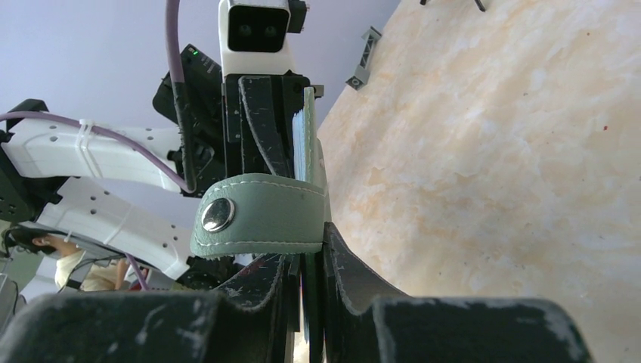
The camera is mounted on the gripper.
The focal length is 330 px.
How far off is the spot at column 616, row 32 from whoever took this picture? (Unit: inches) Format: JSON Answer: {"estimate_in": 9.8}
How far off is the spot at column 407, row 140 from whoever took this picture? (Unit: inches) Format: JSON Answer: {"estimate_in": 16.6}
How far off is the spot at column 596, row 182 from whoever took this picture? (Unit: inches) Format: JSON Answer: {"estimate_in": 8.4}
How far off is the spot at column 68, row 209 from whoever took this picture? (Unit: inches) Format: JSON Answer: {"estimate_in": 17.1}
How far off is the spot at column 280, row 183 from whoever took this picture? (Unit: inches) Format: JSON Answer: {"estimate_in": 4.3}
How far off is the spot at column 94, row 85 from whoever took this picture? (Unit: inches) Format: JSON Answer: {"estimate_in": 26.1}
